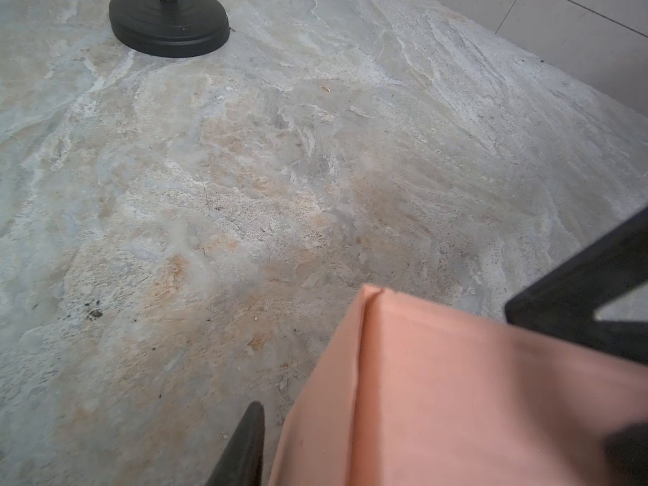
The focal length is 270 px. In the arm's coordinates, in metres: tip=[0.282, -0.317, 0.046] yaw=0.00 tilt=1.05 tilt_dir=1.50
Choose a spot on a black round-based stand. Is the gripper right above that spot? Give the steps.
Black round-based stand: pixel (163, 27)
Spot straight below the gripper: (280, 424)
Gap right in the image: about -0.115 m
Gap up in the image: about 0.303 m
Image right, in the arm's axes = (cos(yaw), sin(yaw)) = (cos(0.00), sin(0.00)) = (1.000, 0.000)
Image up, in the arm's axes = (-sin(yaw), cos(yaw)) = (0.000, 1.000)
Move = gap right * image right + gap up * image up = -0.115 * (1.000, 0.000) + 0.303 * (0.000, 1.000) = (-0.115, 0.303) m
New position = tip + move = (0.282, -0.317) + (-0.115, 0.303) = (0.167, -0.014) m
Distance to move = sqrt((-0.115)^2 + 0.303^2) = 0.324 m
Lined up (within 0.02 m)? 0.324 >= 0.02, so no
